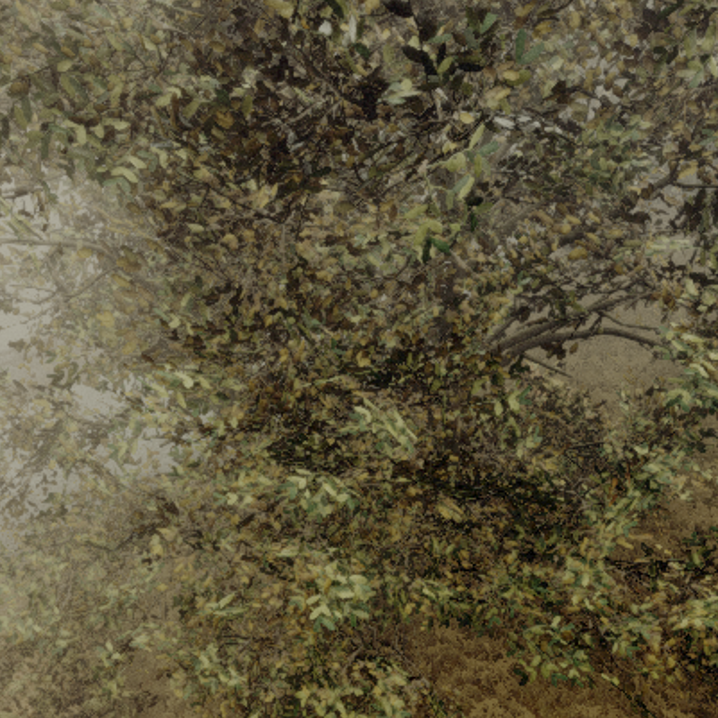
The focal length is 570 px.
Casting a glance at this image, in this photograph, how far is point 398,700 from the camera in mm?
6723

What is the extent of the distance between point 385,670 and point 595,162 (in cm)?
671

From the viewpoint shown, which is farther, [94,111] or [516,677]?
[516,677]

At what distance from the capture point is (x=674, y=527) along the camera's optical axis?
13.4 metres

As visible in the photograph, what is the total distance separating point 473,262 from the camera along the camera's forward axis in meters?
9.12

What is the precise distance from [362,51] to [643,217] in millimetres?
5250

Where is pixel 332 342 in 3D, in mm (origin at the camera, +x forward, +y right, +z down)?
(4933, -243, -100)

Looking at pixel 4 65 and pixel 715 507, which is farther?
pixel 715 507

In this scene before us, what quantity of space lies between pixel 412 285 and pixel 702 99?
11.7 ft

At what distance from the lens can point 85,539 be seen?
8.73m

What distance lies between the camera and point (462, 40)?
12.4 feet

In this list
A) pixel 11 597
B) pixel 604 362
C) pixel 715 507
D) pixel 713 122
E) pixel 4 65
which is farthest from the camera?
pixel 604 362

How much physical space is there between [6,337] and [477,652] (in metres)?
32.5

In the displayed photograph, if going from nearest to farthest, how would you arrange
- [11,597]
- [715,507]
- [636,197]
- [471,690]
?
[636,197]
[11,597]
[471,690]
[715,507]

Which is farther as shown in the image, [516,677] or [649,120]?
[516,677]

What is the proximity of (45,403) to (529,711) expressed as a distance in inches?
396

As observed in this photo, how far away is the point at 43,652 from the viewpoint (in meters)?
9.52

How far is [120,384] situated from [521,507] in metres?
6.69

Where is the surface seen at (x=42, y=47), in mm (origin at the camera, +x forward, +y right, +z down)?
(4384, -2323, -2226)

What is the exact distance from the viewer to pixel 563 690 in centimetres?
1006

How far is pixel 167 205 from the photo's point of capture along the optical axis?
464 cm

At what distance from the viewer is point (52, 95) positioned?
13.8ft

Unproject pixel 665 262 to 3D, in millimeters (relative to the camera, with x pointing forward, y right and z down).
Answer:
(8045, 4045, -1206)
